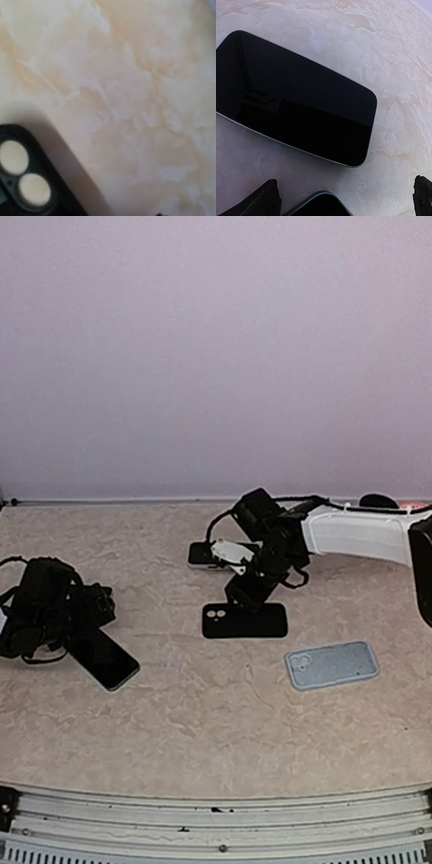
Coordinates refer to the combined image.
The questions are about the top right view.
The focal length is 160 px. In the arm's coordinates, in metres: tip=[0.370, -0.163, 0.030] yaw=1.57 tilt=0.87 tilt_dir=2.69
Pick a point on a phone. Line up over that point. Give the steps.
Phone: at (284, 98)
Spot straight below the gripper: (331, 183)
Error right in the picture ≈ -0.039 m
Error up in the picture ≈ 0.061 m
Picture right, in the arm's axes = (cos(yaw), sin(yaw)) = (cos(1.57), sin(1.57)) = (0.001, 1.000)
Picture up, in the arm's axes = (-sin(yaw), cos(yaw)) = (-1.000, 0.001)
Move = error right * picture right + error up * picture up = -0.039 * (0.001, 1.000) + 0.061 * (-1.000, 0.001) = (-0.061, -0.039) m
New position = tip + move = (0.370, -0.163) + (-0.061, -0.039) = (0.309, -0.202) m
Length of the move = sqrt((-0.061)^2 + (-0.039)^2) = 0.072 m
Lined up to begin with (within 0.02 m)? 0.072 >= 0.02, so no
